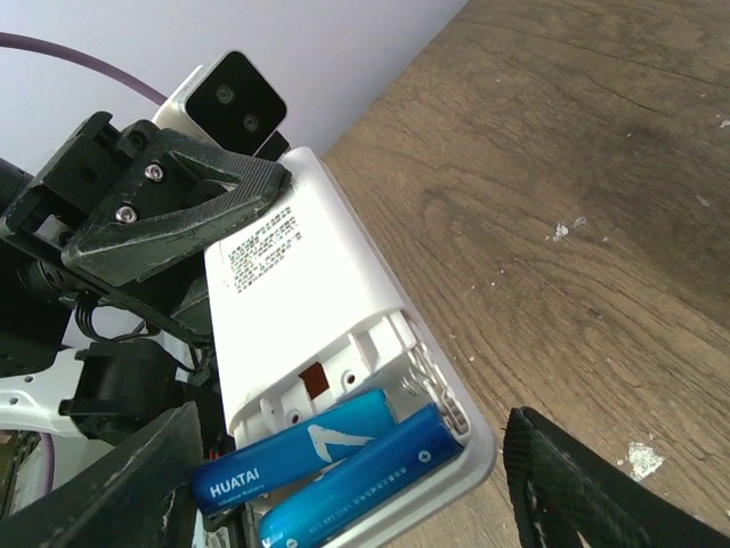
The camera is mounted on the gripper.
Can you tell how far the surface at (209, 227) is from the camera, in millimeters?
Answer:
approximately 147 millimeters
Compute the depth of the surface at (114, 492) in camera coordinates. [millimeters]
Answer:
approximately 62 millimeters
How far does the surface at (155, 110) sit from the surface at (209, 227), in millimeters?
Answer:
approximately 505 millimeters
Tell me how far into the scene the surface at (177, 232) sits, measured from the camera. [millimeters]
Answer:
approximately 147 millimeters
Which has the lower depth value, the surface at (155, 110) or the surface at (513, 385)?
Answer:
the surface at (513, 385)
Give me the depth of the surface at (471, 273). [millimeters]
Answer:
approximately 365 millimeters
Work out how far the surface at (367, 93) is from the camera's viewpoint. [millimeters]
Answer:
approximately 645 millimeters
